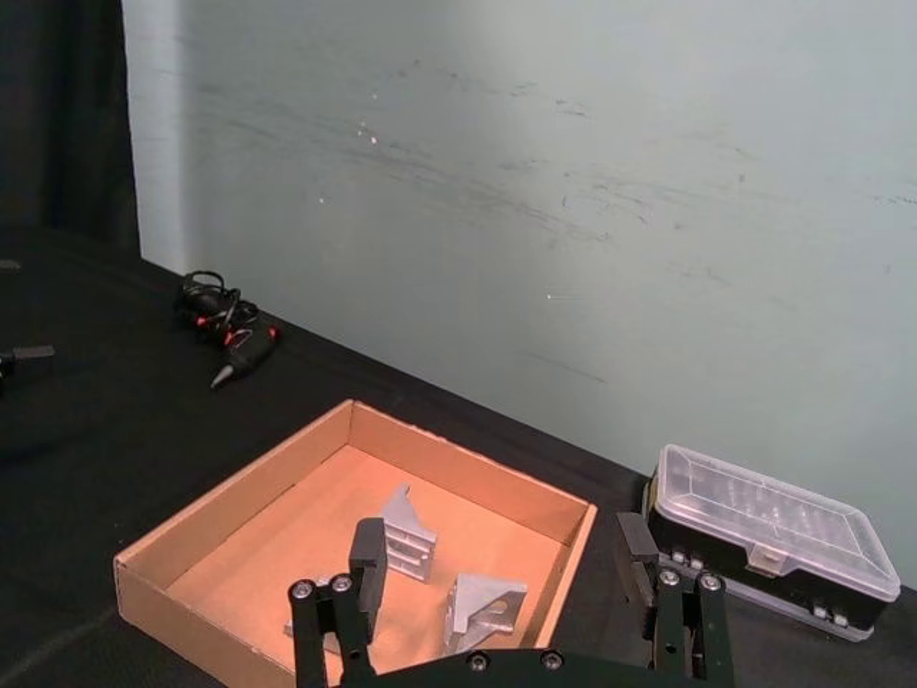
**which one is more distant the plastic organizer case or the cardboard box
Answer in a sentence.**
My answer is the plastic organizer case.

